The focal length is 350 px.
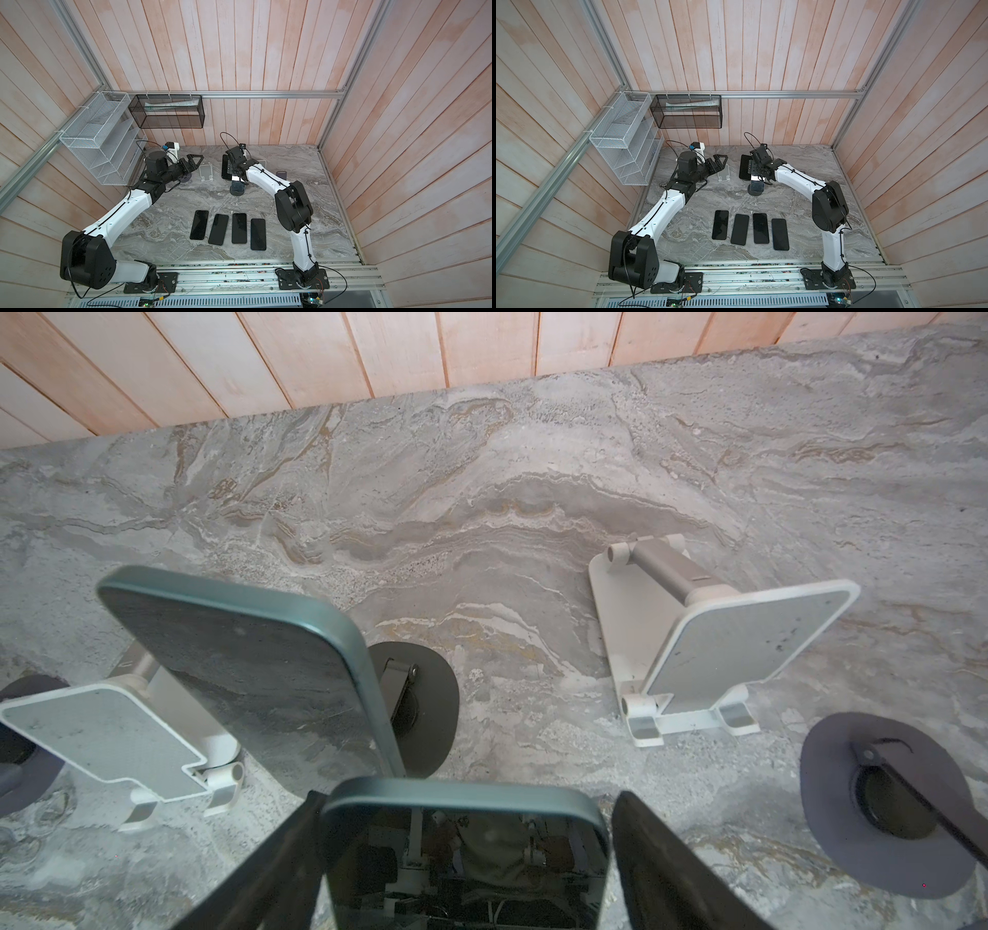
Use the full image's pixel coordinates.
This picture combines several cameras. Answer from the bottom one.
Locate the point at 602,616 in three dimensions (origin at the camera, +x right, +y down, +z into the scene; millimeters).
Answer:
(85, 1, 223)

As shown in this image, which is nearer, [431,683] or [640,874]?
[640,874]

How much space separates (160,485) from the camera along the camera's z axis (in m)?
0.30

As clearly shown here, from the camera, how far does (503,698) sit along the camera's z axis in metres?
0.22

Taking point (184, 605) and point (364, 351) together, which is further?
point (364, 351)

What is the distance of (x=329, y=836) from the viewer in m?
0.09

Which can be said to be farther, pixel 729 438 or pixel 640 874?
pixel 729 438

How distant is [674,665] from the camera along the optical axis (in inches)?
6.08

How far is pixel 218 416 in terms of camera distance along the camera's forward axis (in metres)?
0.32

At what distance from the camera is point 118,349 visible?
0.27 meters

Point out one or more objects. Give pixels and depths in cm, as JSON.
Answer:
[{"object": "phone", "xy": [464, 869], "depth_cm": 8.5}]

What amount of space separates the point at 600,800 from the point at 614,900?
0.05 meters

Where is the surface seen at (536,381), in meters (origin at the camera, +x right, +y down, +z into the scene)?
(0.056, -0.182, 0.290)

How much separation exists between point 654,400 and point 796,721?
23.4 cm

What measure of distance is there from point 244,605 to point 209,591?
1.1 centimetres

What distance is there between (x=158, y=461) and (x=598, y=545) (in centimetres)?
37.8

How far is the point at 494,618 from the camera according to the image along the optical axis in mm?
236

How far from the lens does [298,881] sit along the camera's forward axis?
3.01 inches
